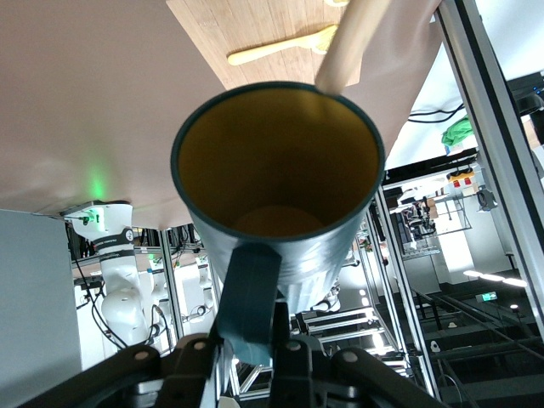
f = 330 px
z offset the spot at (387, 25) from the post at (353, 42): 38.7 centimetres.
